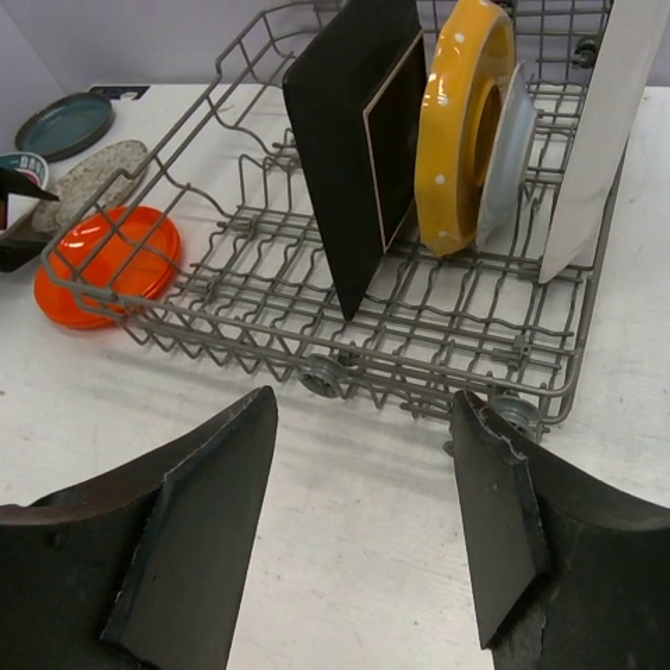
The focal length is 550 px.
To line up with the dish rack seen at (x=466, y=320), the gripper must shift right.
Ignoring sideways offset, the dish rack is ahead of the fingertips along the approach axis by 21.7 centimeters.
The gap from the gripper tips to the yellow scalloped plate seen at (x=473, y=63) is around 28.6 centimeters.
